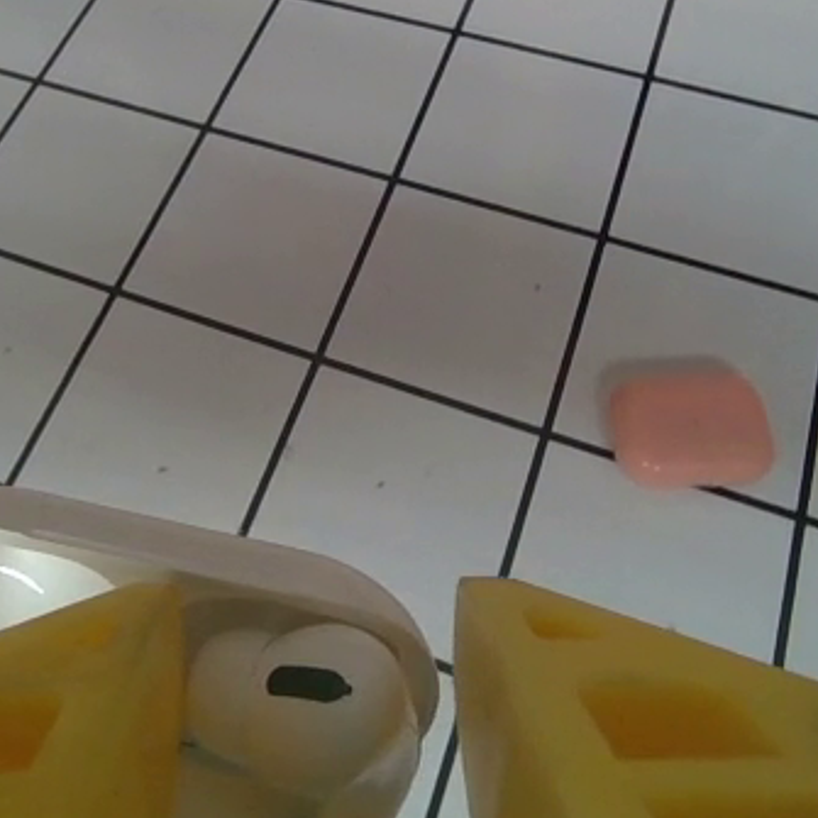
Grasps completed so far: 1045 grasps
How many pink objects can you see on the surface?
There is one pink object on the surface.

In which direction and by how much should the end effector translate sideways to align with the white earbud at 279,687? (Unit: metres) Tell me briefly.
Around 0.004 m to the left.

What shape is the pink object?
It is a square-like block with rounded corners.

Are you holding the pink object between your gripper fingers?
No, the pink object is not between my gripper fingers.

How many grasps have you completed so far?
1045 grasps

